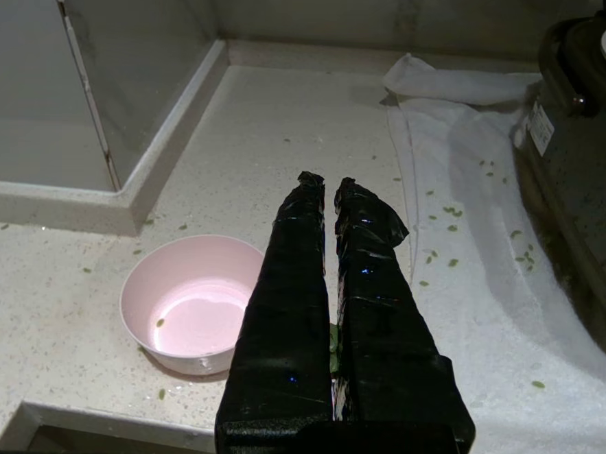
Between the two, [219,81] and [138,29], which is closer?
[138,29]

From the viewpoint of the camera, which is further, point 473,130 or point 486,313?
point 473,130

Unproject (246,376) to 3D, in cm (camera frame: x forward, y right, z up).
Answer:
(7.5, -1.0, -2.5)

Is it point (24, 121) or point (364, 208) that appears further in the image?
point (24, 121)

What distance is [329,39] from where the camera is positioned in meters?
0.709

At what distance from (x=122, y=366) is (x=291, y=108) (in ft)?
1.375

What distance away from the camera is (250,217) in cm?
46.1

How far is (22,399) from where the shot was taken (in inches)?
12.24

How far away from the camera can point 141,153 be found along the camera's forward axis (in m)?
0.453

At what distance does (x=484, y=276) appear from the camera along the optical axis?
413 mm

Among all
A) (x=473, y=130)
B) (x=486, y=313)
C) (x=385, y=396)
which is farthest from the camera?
(x=473, y=130)

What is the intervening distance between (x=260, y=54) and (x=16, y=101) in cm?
43.7

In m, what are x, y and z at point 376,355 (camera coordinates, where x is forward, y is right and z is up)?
(0.080, 0.013, -0.023)

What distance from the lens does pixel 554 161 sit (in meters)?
0.397

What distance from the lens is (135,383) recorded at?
0.324m

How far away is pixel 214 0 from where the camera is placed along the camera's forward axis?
2.218ft

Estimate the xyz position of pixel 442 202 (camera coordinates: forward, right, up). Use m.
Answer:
(0.487, 0.146, 0.026)

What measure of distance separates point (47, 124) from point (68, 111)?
0.091ft

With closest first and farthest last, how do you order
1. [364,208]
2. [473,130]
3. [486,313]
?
1. [364,208]
2. [486,313]
3. [473,130]

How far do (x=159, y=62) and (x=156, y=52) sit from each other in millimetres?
12

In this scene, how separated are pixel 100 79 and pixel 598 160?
0.388m

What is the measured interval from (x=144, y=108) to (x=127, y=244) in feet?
0.457

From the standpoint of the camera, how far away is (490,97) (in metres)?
0.627
